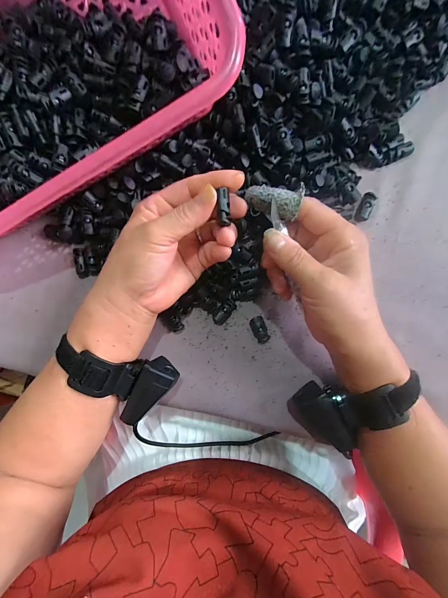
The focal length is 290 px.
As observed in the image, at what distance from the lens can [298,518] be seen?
197 millimetres

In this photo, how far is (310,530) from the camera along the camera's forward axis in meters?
0.189

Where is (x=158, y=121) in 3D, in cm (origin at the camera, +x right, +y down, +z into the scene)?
(-4.9, -12.4, 24.4)

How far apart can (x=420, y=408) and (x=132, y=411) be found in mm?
255

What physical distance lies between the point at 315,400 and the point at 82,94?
13.43 inches

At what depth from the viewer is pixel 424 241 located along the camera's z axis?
327 millimetres

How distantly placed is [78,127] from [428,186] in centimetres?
35.5

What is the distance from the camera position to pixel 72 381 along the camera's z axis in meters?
0.243

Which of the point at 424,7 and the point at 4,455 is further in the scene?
the point at 424,7

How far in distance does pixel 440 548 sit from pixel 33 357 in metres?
0.422

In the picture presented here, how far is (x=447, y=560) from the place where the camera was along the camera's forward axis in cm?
20.4

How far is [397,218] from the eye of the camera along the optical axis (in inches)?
13.11

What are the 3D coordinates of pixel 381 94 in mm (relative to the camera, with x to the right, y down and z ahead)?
(155, -193, 332)

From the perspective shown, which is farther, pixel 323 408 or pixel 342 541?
pixel 323 408

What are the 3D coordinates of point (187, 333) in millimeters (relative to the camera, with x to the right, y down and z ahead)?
(-39, 43, 312)

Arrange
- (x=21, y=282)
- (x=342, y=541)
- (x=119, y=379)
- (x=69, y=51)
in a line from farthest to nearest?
(x=21, y=282)
(x=69, y=51)
(x=119, y=379)
(x=342, y=541)

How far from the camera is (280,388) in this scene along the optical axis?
0.983 feet

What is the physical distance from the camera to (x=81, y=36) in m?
0.290

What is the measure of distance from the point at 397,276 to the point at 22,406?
392 millimetres

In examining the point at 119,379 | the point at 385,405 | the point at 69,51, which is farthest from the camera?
the point at 69,51

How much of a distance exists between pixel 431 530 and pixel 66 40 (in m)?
0.526

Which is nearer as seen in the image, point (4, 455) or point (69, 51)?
point (4, 455)

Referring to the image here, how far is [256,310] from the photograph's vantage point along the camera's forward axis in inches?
12.39
